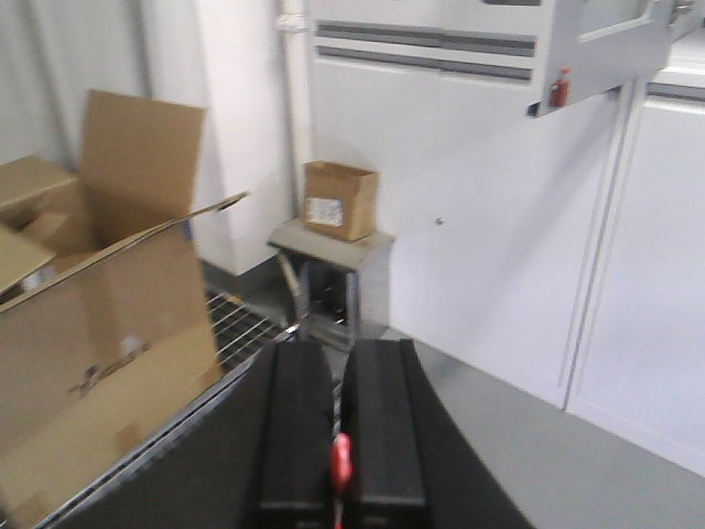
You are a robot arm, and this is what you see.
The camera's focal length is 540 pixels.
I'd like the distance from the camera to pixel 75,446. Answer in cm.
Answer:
It's 102.2 centimetres away.
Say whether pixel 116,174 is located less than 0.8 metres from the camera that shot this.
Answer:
no
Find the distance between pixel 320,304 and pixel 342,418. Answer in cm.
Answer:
About 169.2 centimetres, straight-line.
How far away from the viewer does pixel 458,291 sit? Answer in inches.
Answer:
Estimated at 60.2 inches.
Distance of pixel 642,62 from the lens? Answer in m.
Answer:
0.938 metres.
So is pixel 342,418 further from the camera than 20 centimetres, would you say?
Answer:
no
